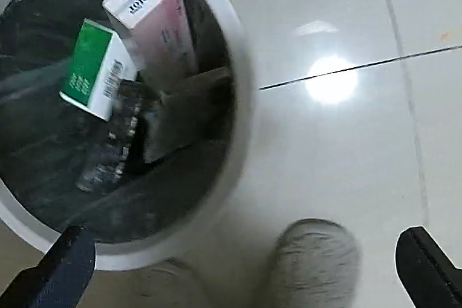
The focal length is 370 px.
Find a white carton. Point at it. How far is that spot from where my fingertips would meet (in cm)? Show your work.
Where the fingertips would meet: pixel (247, 228), depth ≈ 12.9 cm
White carton: pixel (148, 12), depth ≈ 22.3 cm
Ahead = object depth - fingertip depth = 22.3 - 12.9 = 9.4 cm
Right of the fingertips ≈ -6.1 cm
Down from the fingertips ≈ -10.8 cm
Distance = sqrt(ahead^2 + right^2 + down^2) = sqrt(9.4^2 + (-6.1)^2 + (-10.8)^2) = 15.6 cm
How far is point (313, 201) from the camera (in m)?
0.479
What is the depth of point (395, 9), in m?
0.440
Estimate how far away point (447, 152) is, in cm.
45.7
